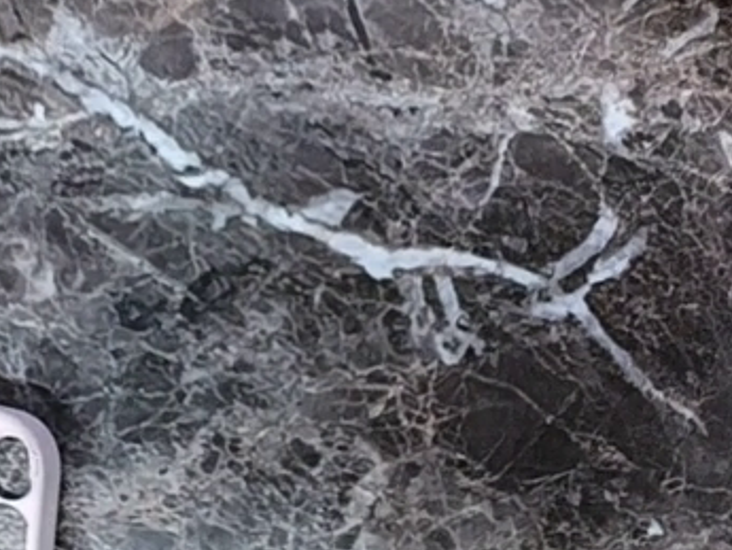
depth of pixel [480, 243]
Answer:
About 16.9 cm.
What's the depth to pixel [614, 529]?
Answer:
About 15.9 cm.
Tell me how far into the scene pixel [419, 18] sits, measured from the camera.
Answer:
About 17.7 cm.
